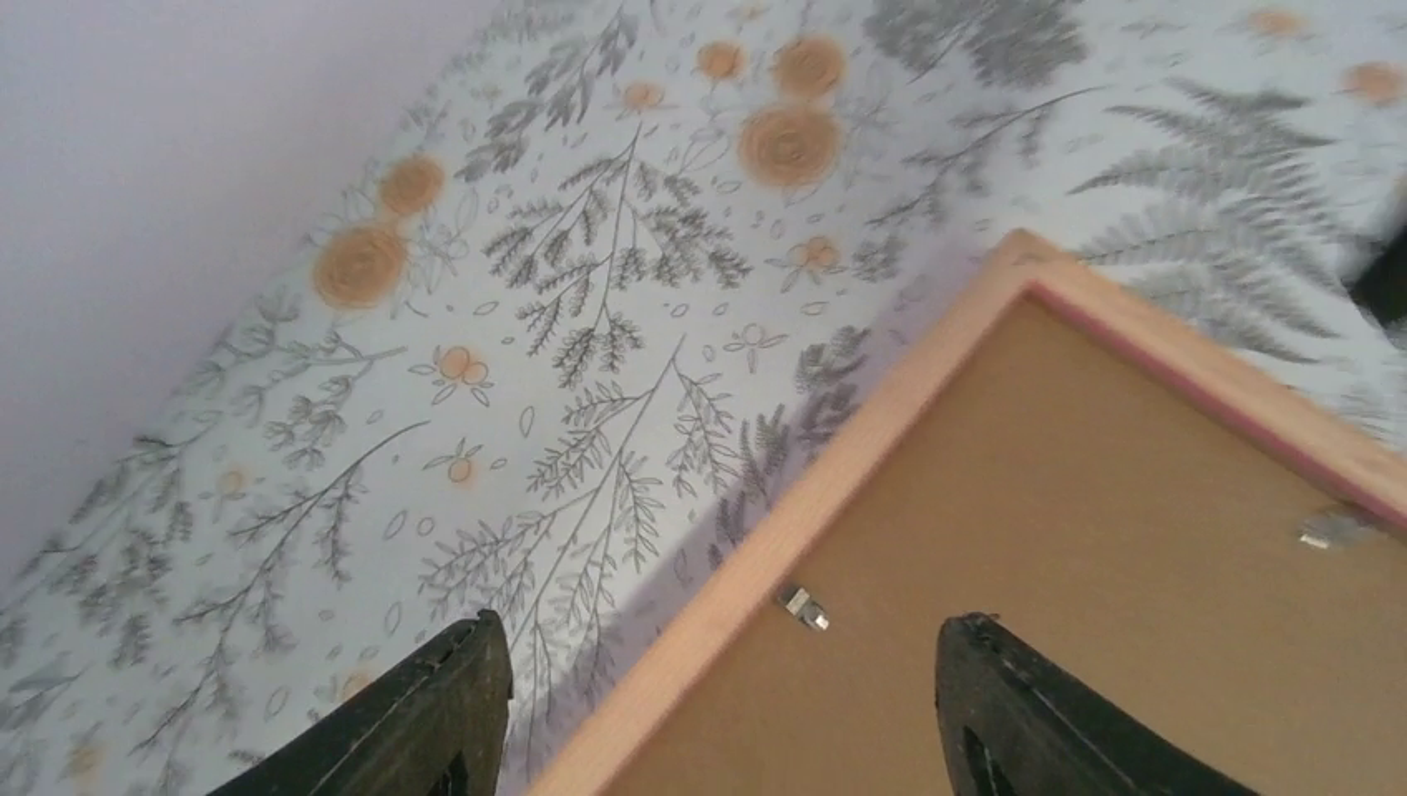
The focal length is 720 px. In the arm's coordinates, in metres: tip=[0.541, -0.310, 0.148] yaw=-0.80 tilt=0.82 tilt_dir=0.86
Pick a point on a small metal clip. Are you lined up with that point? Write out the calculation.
Small metal clip: pixel (793, 597)
Going straight down, the gripper lands at: (762, 670)
Offset right in the image ≈ 0.010 m
Offset up in the image ≈ 0.021 m
Image right, in the arm's axes = (cos(yaw), sin(yaw)) = (cos(-0.80), sin(-0.80)) = (0.697, -0.717)
Image up, in the arm's axes = (-sin(yaw), cos(yaw)) = (0.717, 0.697)
Move = offset right · image right + offset up · image up = 0.010 · (0.697, -0.717) + 0.021 · (0.717, 0.697) = (0.022, 0.007) m
Target = tip + move = (0.541, -0.310) + (0.022, 0.007) = (0.563, -0.303) m
Distance to move = √(0.022² + 0.007²) = 0.023 m
Lined up (within 0.02 m)? 0.023 ≥ 0.02, so no
